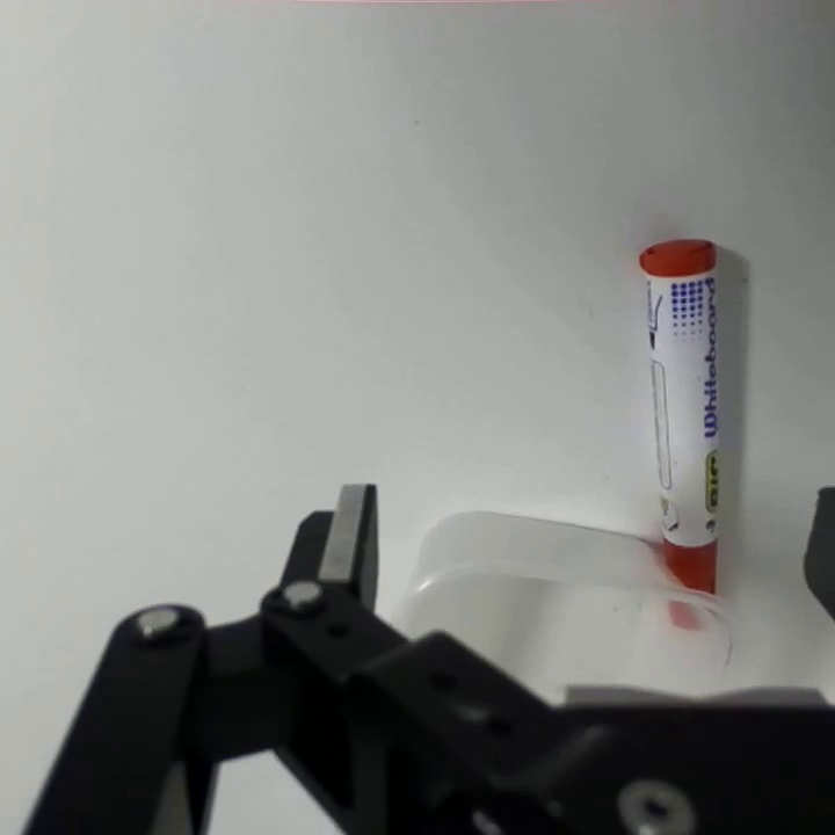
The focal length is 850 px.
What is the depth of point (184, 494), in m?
0.273
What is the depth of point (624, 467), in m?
0.283
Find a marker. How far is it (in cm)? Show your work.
Pixel: (680, 262)
Opposite edges: (654, 417), (717, 416)
Size in pixels = √((717 − 654)² + (417 − 416)²) = 63 px
Physical size ≈ 1.9 cm
Distance from the camera = focal length × physical size ÷ size in pixels = 850 × 1.9 ÷ 63 = 25.6 cm
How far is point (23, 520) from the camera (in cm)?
27.1
